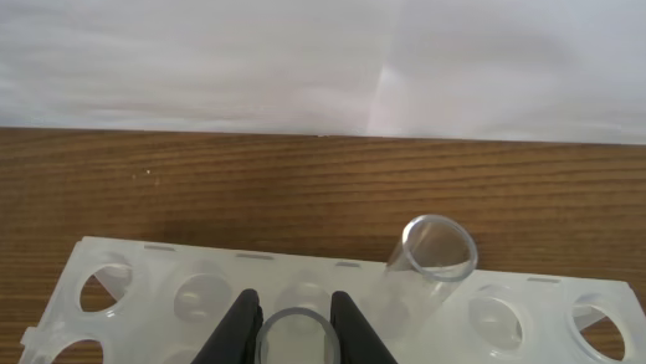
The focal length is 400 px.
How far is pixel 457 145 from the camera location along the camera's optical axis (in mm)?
296

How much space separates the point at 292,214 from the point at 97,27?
6.24 inches

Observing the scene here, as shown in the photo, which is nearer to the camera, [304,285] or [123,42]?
[304,285]

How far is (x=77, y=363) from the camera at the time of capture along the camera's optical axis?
0.621 feet

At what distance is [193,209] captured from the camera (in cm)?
24.8

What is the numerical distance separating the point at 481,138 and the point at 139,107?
0.800ft

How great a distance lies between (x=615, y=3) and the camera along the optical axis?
0.218 m

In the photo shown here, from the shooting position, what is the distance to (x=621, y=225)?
0.866 feet

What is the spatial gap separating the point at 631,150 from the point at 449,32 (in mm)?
182

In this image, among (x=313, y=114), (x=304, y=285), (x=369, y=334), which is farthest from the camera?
(x=313, y=114)

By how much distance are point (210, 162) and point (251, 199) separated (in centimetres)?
4.4

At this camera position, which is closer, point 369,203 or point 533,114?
point 369,203

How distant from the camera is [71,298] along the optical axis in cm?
11.7

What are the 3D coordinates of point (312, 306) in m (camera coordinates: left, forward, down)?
(0.003, 0.122, 0.037)

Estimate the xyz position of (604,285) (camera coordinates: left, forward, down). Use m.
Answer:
(-0.088, 0.132, 0.032)

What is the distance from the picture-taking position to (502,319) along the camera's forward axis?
0.127 meters

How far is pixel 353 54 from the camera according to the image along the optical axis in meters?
0.238

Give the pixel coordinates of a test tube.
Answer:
(297,360)
